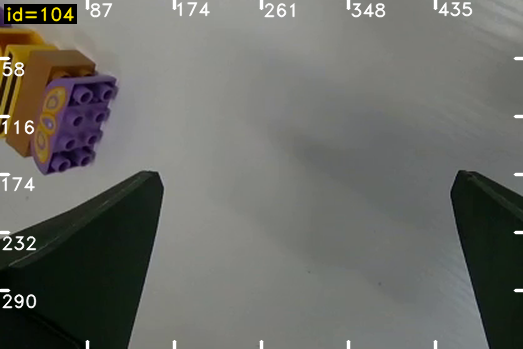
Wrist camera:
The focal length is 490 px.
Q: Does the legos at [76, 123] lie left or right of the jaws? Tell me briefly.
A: With respect to the fingers, the legos at [76, 123] is located on the left.
